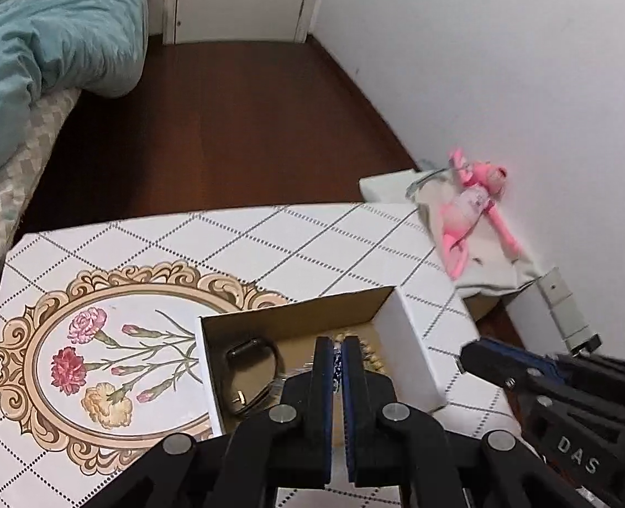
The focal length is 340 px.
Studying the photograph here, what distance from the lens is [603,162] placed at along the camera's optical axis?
1.645ft

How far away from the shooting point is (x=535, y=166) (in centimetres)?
68.4

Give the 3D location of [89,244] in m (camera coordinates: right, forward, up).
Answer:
(-0.259, 0.334, 0.011)

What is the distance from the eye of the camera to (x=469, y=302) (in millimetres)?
714

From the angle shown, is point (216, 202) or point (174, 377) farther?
point (216, 202)

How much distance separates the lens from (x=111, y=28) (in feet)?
2.240

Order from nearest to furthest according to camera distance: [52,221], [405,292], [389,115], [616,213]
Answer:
[405,292] < [616,213] < [52,221] < [389,115]

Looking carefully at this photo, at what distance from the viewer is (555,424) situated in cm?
9.1

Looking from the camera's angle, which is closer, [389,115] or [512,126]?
[512,126]

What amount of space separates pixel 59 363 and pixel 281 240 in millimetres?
282

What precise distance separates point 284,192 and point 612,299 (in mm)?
961

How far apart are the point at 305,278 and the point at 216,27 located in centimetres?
200.7

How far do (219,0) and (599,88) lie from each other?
1937mm

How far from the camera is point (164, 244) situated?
35.6 cm

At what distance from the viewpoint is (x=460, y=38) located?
80.8 centimetres

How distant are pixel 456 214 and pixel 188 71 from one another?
1448 mm

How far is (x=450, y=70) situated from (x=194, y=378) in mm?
1059

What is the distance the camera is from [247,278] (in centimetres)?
35.3

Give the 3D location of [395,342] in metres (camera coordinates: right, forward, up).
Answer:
(0.077, 0.305, -0.084)

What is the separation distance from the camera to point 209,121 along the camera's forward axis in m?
1.214

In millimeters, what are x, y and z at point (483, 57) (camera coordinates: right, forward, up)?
(469, 747, 555)

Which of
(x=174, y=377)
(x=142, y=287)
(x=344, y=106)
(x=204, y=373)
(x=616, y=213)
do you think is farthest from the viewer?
(x=344, y=106)

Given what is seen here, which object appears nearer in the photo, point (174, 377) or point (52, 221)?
point (174, 377)
